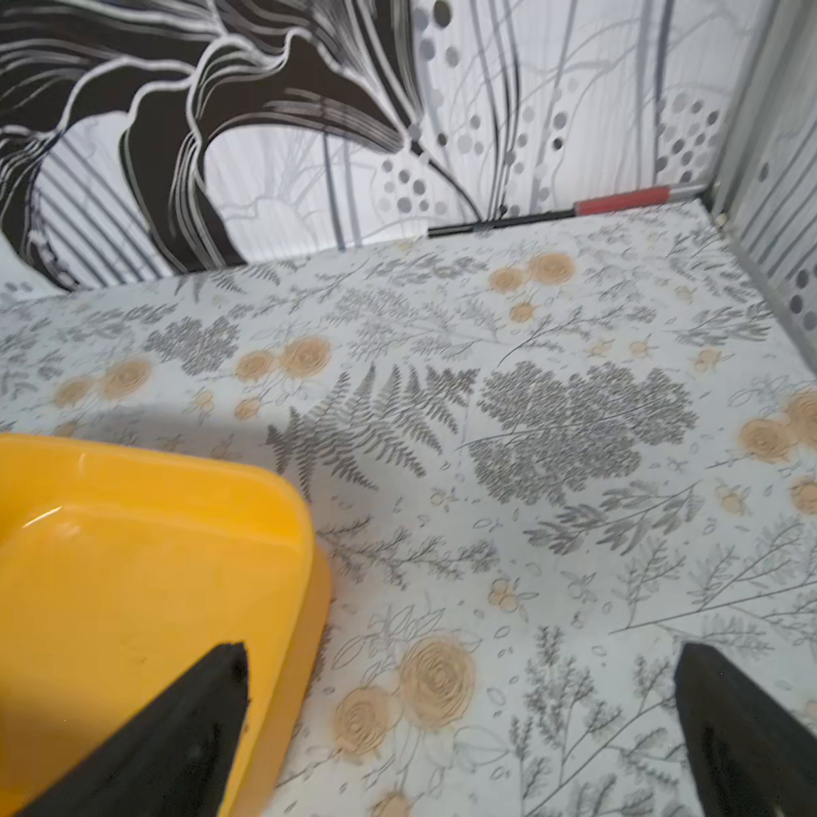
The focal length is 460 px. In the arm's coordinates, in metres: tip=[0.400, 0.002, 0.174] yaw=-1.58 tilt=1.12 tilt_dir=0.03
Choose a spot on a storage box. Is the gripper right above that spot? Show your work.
Storage box: at (48, 565)
Where the gripper would land: (491, 738)
Gap right in the picture ≈ -0.273 m
Gap up in the picture ≈ 0.082 m
Picture right, in the arm's axes = (cos(yaw), sin(yaw)) = (cos(-1.58), sin(-1.58)) = (-0.009, -1.000)
Picture up, in the arm's axes = (-sin(yaw), cos(yaw)) = (1.000, -0.009)
Move = gap right × picture right + gap up × picture up = -0.273 × (-0.009, -1.000) + 0.082 × (1.000, -0.009) = (0.084, 0.272) m
Goal = tip + move = (0.400, 0.002) + (0.084, 0.272) = (0.484, 0.274) m
Length of the move = √(0.084² + 0.272²) = 0.285 m
Lined up (within 0.02 m)? 0.285 ≥ 0.02, so no
